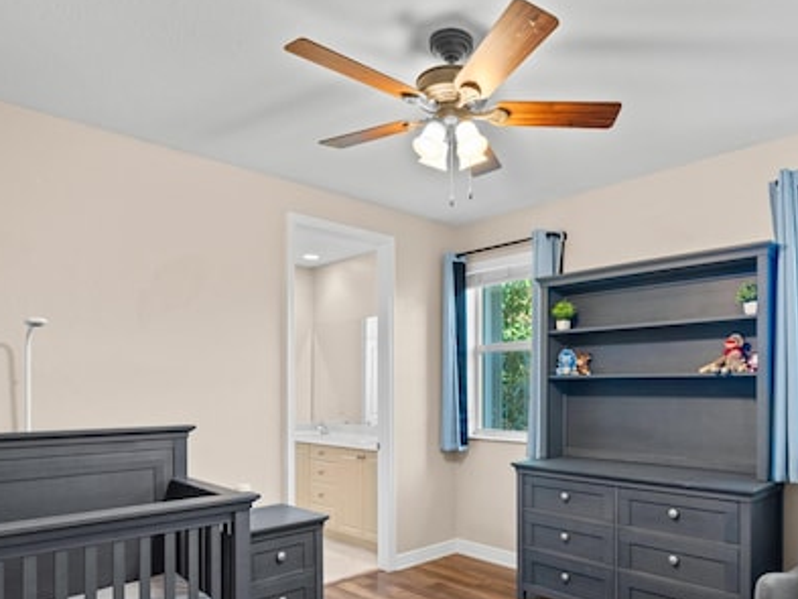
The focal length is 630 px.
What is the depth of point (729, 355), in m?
3.271
